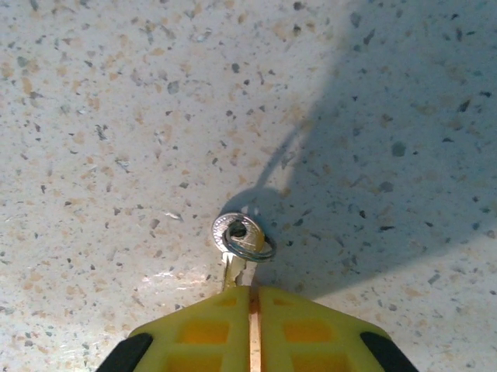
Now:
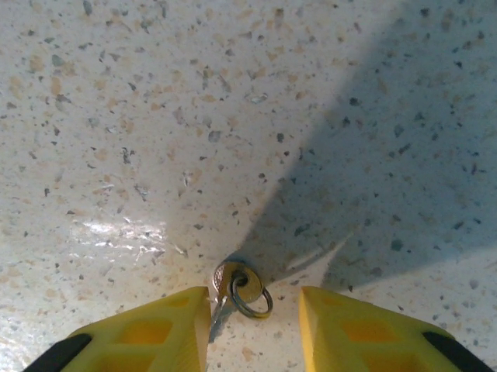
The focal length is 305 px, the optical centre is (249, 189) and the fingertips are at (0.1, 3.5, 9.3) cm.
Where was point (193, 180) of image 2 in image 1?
[166, 138]
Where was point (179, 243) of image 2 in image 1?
[171, 208]
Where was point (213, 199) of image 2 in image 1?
[190, 152]
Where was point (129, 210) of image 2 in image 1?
[116, 186]
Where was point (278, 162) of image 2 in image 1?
[241, 94]
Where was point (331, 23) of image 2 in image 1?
out of view
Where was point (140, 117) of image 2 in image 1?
[102, 90]
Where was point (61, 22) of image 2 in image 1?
[17, 25]
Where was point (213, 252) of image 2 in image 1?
[206, 208]
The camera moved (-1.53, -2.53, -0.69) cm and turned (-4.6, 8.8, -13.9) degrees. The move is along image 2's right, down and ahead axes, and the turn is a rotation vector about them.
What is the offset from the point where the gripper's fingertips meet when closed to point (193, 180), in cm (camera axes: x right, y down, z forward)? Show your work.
In image 1: (166, 138)
Lens distortion: small
With the camera's turn undone = (166, 138) rotated by (4.6, -8.8, 13.9) degrees = (131, 83)
Disparity in y = 83 - 180 = -97 px
Pixels from centre = 83 - 189 = -106 px
Depth = (focal length · move down - pixels from centre · move ahead) / disparity = (305 · (-2.53) - (-106) · (-0.69)) / (-97) = (-771.65 - 73.14) / (-97) = -844.79 / (-97) = 8.7 cm
Right of the camera = (x - centre x) · depth / focal length = (193 - 249) · 8.7 / 305 = -1.6 cm
Down from the camera = (y - centre y) · depth / focal length = (180 - 189) · 8.7 / 305 = -0.3 cm
From the fingertips = (right, down, depth) - fingertips = (-1.6, -0.3, 8.7) - (0.1, 3.5, 9.3) = (-1.7, -3.8, -0.6) cm
Between the fingers? no
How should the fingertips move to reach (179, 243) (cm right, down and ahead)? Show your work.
In image 1: (171, 208)
Lens distortion: small
With the camera's turn undone = (171, 208) rotated by (4.6, -8.8, 13.9) degrees = (120, 158)
Disparity in y = 158 - 243 = -85 px
Pixels from centre = 158 - 189 = -31 px
Depth = (focal length · move down - pixels from centre · move ahead) / disparity = (305 · (-2.53) - (-31) · (-0.69)) / (-85) = (-771.65 - 21.39) / (-85) = -793.04 / (-85) = 9.3 cm
Right of the camera = (x - centre x) · depth / focal length = (179 - 249) · 9.3 / 305 = -2.1 cm
Down from the camera = (y - centre y) · depth / focal length = (243 - 189) · 9.3 / 305 = 1.6 cm
From the fingertips = (right, down, depth) - fingertips = (-2.1, 1.6, 9.3) - (0.1, 3.5, 9.3) = (-2.2, -1.9, 0.0) cm
Between the fingers? maybe
